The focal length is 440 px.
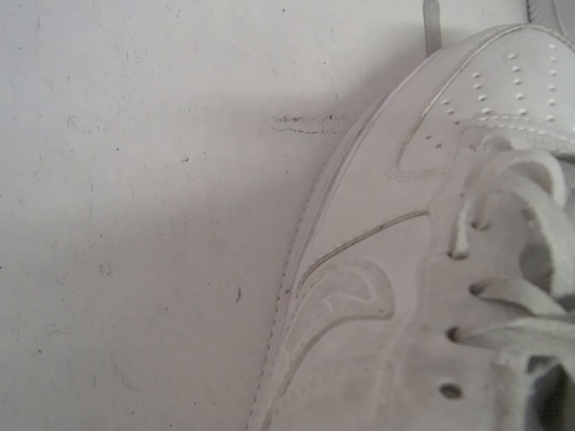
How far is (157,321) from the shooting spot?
0.165 m

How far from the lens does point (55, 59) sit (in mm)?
182

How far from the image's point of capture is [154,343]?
162 millimetres

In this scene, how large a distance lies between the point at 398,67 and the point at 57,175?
17.5 cm

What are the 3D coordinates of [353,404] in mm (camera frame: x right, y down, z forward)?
(12, 34, 83)

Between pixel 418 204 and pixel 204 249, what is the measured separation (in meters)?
0.086

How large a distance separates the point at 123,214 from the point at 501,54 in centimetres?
16.5

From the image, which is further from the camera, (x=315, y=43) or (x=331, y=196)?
(x=315, y=43)

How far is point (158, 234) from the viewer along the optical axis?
0.572 feet

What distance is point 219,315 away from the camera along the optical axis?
0.569 feet

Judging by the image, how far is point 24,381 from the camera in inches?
5.65

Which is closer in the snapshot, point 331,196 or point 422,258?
point 422,258

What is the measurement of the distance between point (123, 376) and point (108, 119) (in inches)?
3.94

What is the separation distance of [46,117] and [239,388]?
5.13 inches

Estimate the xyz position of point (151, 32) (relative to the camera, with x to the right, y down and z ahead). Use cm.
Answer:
(-6.3, -7.8, 20.0)

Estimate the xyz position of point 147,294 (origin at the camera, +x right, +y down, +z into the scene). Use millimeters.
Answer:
(-55, 30, 166)

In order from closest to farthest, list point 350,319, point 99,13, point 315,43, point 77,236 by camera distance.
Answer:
point 350,319, point 77,236, point 99,13, point 315,43

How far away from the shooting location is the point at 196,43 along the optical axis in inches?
8.11

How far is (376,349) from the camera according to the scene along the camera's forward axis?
0.301ft

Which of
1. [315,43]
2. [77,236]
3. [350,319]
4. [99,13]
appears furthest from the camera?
[315,43]

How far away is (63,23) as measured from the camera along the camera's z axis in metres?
0.188

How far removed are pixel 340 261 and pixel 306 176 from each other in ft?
0.260

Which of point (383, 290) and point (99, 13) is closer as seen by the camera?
point (383, 290)
